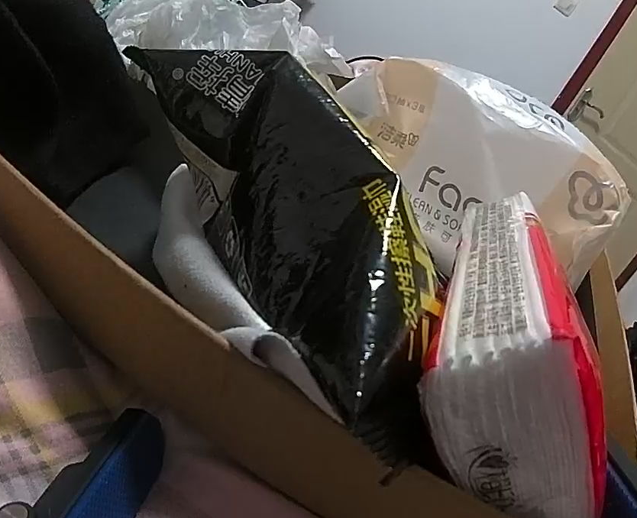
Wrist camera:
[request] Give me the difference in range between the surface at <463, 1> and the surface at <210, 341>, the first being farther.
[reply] 1.959m
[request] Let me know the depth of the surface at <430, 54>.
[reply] 2.210m
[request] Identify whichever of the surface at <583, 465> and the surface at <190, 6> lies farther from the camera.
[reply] the surface at <190, 6>
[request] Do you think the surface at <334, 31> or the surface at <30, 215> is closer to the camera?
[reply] the surface at <30, 215>
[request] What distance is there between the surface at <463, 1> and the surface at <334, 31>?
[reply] 0.680m
